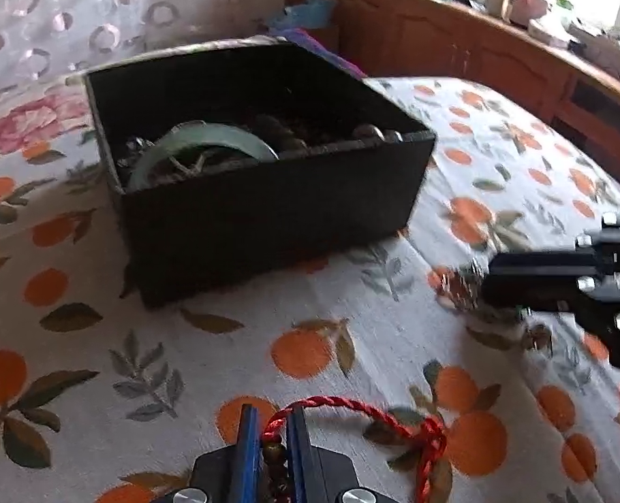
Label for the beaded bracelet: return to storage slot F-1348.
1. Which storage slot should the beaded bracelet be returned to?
F-1348
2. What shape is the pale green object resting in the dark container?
Round, like a ring
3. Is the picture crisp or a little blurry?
A little blurry
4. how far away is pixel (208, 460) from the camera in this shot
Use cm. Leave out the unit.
8.8
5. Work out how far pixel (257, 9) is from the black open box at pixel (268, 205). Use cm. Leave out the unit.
217.2
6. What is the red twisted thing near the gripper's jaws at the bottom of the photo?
A braided cord with beads
